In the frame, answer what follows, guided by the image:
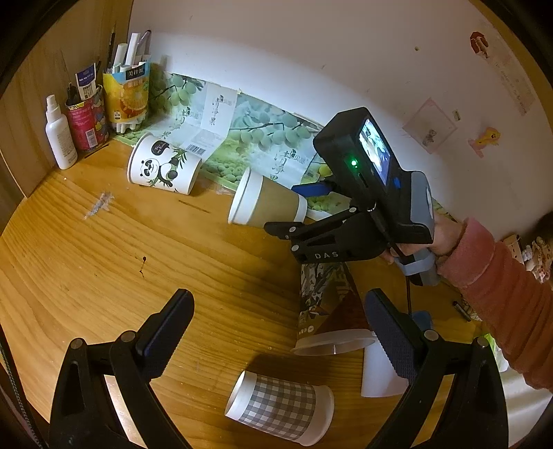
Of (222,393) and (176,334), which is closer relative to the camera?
(176,334)

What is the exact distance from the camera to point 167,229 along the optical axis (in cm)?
23.5

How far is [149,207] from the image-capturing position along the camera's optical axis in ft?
0.789

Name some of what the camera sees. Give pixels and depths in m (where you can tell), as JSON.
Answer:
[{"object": "wooden table", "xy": [104, 259], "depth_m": 0.186}, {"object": "brown sleeve", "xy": [268, 204], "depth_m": 0.231}, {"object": "panda cup", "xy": [162, 166], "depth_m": 0.216}, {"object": "checked cup", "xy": [280, 408], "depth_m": 0.129}, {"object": "pink sleeve", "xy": [501, 283]}, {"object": "spray bottle", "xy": [61, 135]}]

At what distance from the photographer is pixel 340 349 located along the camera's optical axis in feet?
0.712

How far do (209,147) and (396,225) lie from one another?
30.7cm

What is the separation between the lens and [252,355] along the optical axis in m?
0.198

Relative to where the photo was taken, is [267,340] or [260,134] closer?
[267,340]

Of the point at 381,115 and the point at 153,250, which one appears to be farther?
the point at 381,115

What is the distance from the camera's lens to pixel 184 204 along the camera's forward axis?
0.854 feet

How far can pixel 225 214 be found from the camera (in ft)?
0.901

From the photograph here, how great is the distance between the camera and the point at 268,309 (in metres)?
0.231

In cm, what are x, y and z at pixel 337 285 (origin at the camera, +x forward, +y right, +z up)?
(19.9, 5.9, -5.4)

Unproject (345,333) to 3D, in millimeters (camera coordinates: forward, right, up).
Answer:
(158, 58, -87)

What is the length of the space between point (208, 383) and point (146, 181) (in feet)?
0.792

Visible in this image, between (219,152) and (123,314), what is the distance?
0.916ft

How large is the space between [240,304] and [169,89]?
379mm

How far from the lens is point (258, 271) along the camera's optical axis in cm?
25.1
